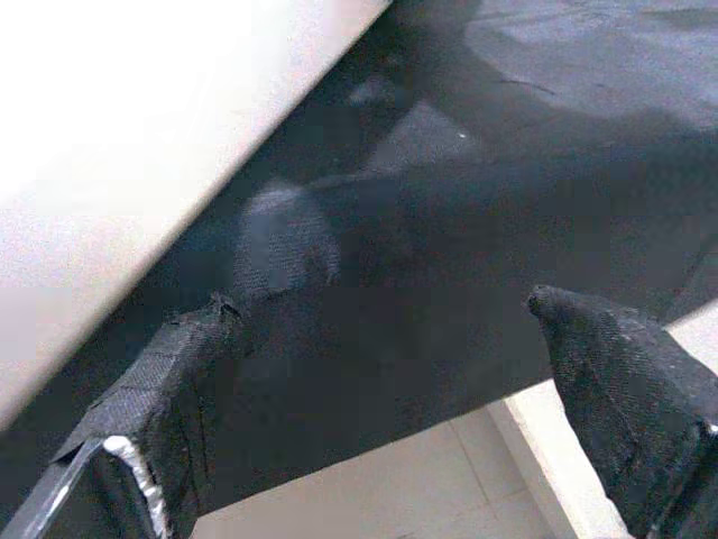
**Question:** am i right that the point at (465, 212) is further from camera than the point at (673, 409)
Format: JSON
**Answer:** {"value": true}

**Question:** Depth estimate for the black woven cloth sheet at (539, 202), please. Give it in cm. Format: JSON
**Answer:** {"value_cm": 15.8}

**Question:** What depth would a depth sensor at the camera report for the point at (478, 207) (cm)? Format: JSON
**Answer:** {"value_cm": 15.0}

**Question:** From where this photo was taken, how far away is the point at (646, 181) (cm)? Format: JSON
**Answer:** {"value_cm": 17.2}

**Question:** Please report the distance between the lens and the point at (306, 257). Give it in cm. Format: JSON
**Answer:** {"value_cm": 13.4}

